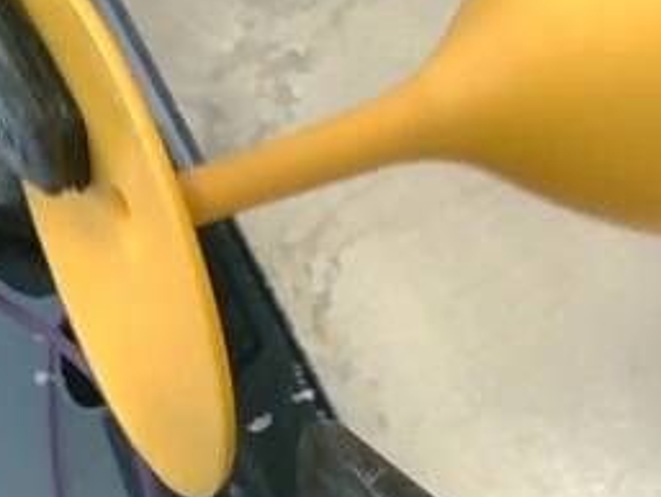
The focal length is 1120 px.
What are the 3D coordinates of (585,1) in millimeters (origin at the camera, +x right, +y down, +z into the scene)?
(32, -32, 154)

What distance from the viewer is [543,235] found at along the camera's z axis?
1.588 feet

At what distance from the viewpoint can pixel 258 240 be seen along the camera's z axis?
1.971ft

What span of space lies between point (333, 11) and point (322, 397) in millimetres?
213

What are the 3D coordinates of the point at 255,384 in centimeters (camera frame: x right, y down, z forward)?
(-3.9, 6.8, 55.8)

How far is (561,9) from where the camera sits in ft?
0.509

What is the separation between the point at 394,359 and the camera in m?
0.514

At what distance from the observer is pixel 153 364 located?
14.9 cm

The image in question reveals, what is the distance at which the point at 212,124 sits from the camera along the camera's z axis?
2.159ft

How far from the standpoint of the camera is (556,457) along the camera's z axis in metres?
0.446

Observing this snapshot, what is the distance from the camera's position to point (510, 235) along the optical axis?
1.622 ft

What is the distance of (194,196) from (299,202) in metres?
0.438

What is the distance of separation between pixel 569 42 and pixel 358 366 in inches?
14.97

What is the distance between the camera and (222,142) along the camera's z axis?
64.7 centimetres

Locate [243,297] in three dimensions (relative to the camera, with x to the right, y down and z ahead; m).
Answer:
(-0.047, 0.026, 0.584)

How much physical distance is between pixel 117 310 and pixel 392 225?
1.286 feet

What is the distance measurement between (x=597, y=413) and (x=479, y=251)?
94mm
